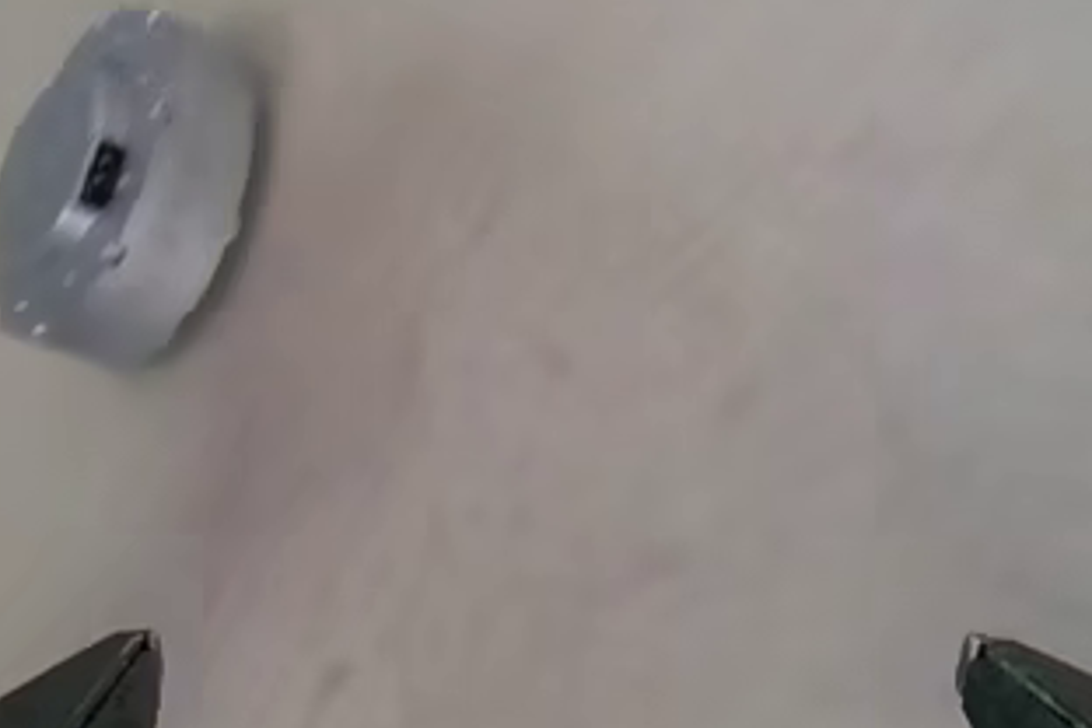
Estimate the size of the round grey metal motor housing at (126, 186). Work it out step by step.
True size ≈ 9.2 cm
Endpoints: (71, 351), (182, 19)
Size in the image = √((182 − 71)² + (351 − 19)²) = 350 px
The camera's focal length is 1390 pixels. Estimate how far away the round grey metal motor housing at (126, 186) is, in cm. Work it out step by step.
Distance from the camera = focal length × true size ÷ size in the image = 1390 × 9.2 ÷ 350 = 36.5 cm
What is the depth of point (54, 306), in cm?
35.5
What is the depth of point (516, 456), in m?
0.260
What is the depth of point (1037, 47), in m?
0.200
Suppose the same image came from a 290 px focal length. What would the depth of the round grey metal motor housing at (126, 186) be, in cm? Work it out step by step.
Distance from the camera = focal length × true size ÷ size in the image = 290 × 9.2 ÷ 350 = 7.6 cm
